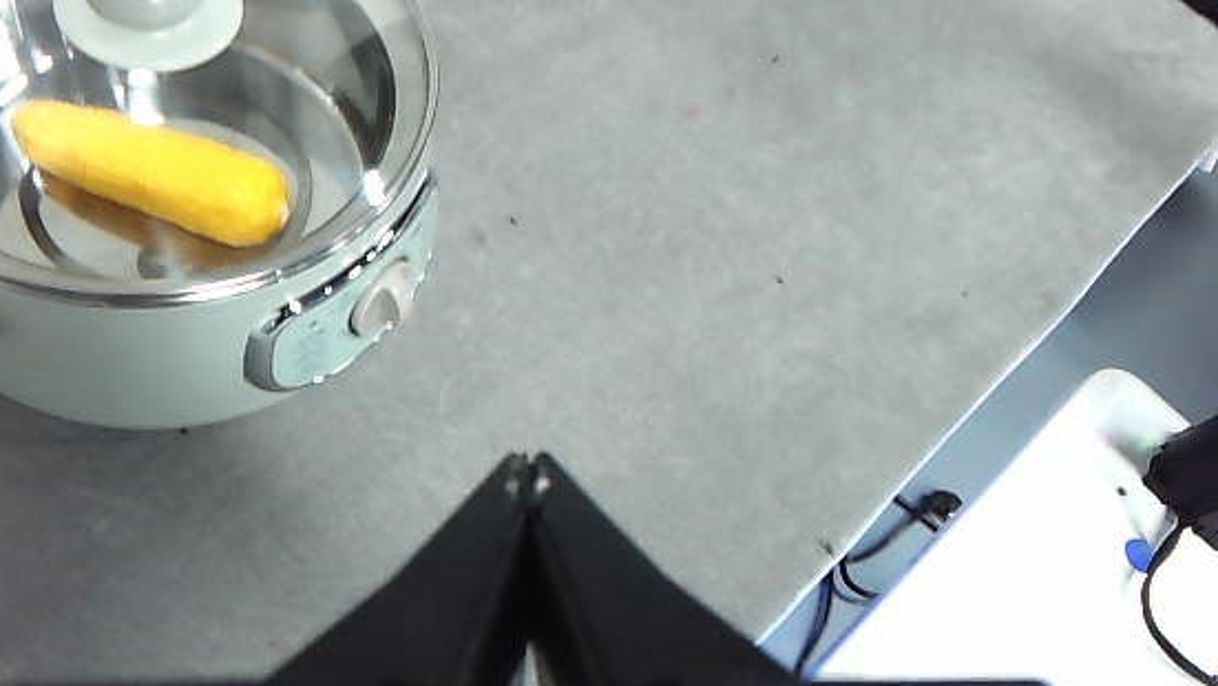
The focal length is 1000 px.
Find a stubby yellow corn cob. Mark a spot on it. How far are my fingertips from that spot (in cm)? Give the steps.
Where the fingertips would meet: at (526, 487), depth ≈ 13.3 cm
Stubby yellow corn cob: at (193, 182), depth ≈ 45.6 cm
Ahead = object depth - fingertip depth = 45.6 - 13.3 = 32.3 cm
Right of the fingertips ≈ -15.1 cm
Down from the fingertips ≈ -7.3 cm
Straight-line distance = √(ahead² + right² + down²) = √(32.3² + (-15.1)² + (-7.3)²) = 36.4 cm
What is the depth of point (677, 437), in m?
0.536
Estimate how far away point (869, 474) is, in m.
0.546
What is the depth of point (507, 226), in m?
0.585
